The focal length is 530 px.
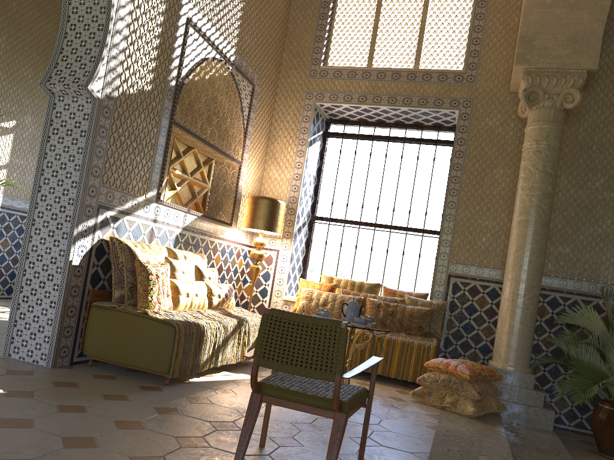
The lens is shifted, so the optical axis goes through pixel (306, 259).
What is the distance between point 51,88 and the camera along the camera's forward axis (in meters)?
6.11

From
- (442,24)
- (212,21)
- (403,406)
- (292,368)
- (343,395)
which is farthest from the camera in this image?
(442,24)

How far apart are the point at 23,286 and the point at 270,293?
202 inches

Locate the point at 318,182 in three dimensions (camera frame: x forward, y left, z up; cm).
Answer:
(1149, -24, 166)

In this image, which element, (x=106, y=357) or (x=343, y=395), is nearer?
(x=343, y=395)

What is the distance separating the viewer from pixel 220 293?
800 cm

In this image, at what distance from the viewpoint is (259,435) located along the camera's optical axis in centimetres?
476

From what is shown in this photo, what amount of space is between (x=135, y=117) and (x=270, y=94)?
4.42 metres

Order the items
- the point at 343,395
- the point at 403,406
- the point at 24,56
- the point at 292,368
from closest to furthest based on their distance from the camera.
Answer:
the point at 292,368
the point at 343,395
the point at 403,406
the point at 24,56

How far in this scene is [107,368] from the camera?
6430mm

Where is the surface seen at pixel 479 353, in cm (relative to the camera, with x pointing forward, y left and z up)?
(935, -305, -165)

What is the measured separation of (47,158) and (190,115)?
2.39 m

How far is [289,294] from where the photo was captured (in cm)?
1082

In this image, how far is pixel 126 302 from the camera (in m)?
6.36

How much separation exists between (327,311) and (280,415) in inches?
68.4

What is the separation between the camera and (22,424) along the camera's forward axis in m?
4.07

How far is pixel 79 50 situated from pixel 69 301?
291 centimetres

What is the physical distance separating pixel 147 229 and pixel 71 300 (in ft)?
5.20

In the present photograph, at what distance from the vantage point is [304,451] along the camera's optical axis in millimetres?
4496

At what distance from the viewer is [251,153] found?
1019cm

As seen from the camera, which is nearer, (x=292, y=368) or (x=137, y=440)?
(x=292, y=368)

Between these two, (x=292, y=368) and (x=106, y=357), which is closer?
(x=292, y=368)

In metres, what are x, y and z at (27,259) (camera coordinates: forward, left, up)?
(6.16, 3.25, 0.00)
